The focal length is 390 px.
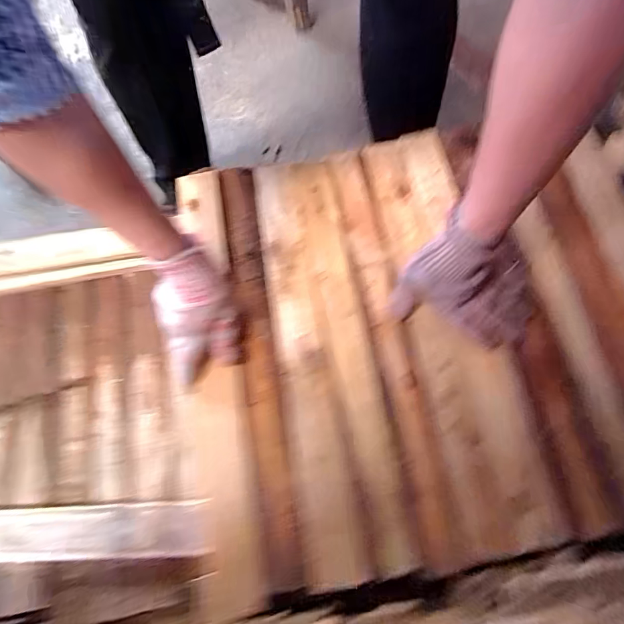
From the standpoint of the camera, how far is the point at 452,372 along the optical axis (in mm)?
431

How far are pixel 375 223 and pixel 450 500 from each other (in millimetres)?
326

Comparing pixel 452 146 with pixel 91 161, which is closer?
pixel 91 161

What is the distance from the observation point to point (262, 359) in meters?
0.45

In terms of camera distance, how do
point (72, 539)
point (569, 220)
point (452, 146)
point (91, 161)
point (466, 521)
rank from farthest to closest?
point (452, 146) > point (569, 220) > point (72, 539) > point (466, 521) > point (91, 161)

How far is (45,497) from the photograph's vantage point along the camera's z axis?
0.47 metres

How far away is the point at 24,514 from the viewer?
1.488 feet

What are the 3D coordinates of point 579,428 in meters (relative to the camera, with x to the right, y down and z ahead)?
(0.283, 0.124, 0.410)

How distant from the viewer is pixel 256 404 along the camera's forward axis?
434 millimetres

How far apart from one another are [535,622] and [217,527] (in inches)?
11.49

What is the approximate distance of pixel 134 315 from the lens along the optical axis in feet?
1.78

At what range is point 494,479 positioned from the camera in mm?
399

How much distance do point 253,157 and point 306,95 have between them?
0.751 ft

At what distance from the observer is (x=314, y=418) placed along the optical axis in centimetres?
42.3

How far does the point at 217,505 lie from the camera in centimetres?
41.6

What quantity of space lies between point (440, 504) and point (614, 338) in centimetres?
27.4

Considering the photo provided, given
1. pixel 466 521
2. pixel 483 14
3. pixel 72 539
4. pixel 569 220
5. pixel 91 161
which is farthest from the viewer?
pixel 483 14

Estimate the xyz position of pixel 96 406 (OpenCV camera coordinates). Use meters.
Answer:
(-0.281, 0.123, 0.505)

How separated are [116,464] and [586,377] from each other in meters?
0.56

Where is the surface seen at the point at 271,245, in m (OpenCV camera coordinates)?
(-0.051, -0.084, 0.490)

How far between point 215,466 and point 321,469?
0.12 metres

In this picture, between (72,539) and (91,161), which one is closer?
(91,161)

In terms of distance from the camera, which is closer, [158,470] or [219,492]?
[219,492]
